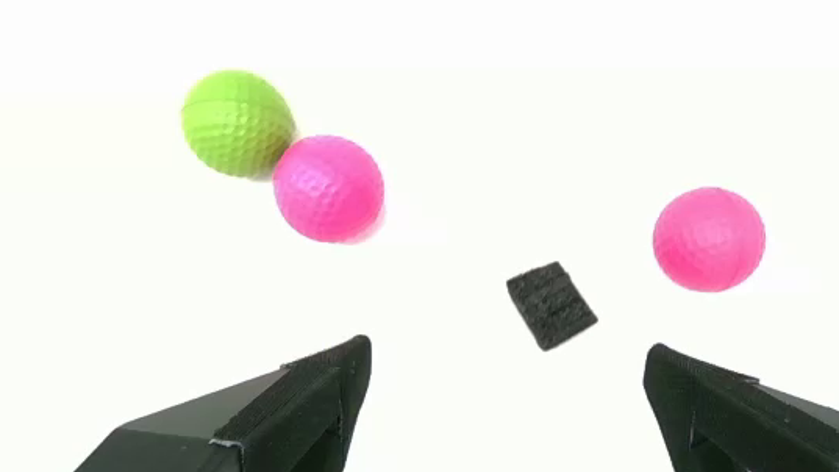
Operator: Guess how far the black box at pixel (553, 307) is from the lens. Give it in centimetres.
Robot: 26.6 centimetres.
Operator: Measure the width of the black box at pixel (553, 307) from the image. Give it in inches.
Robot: 1.0 inches.
